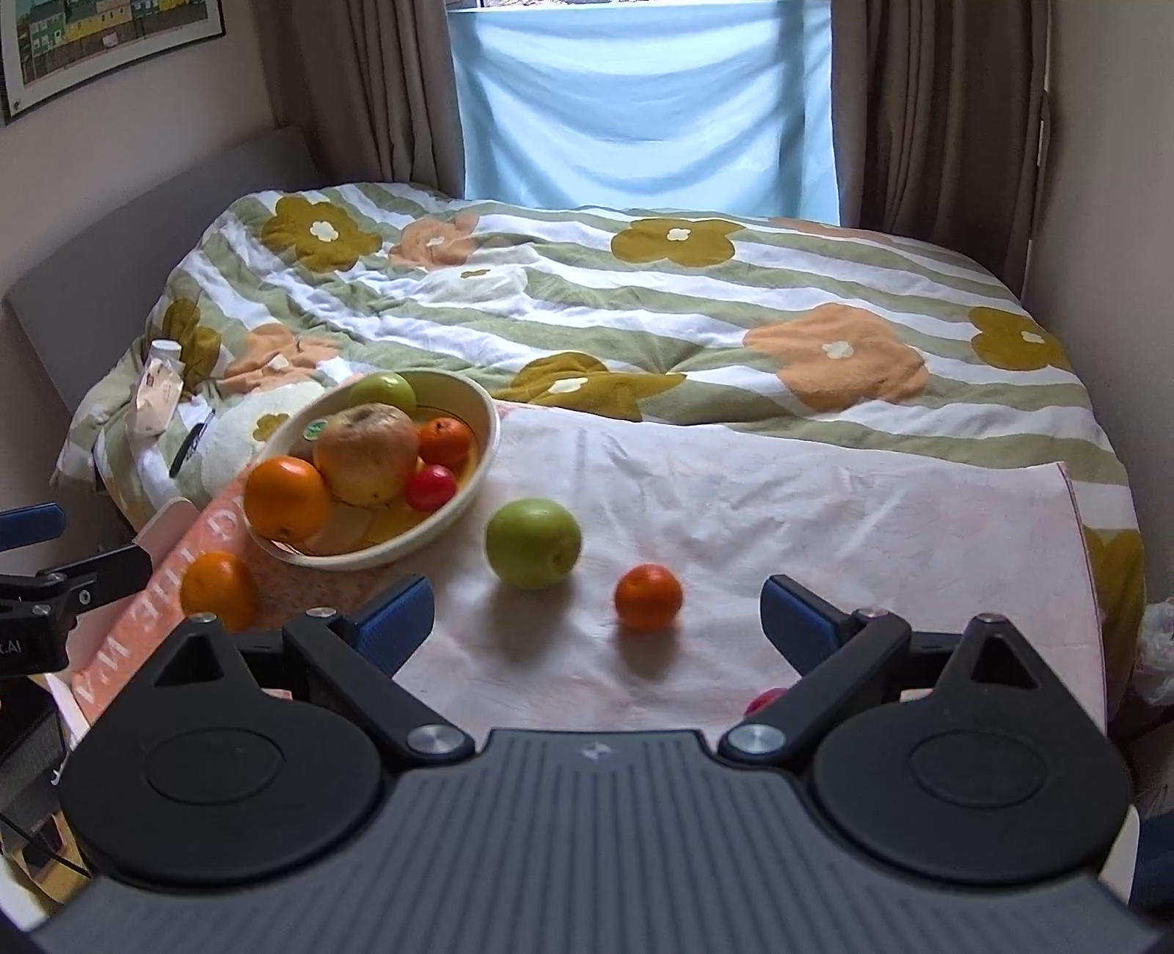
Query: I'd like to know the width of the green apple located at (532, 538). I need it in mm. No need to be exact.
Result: about 53 millimetres
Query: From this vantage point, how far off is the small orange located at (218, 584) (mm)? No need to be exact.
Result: about 276 millimetres
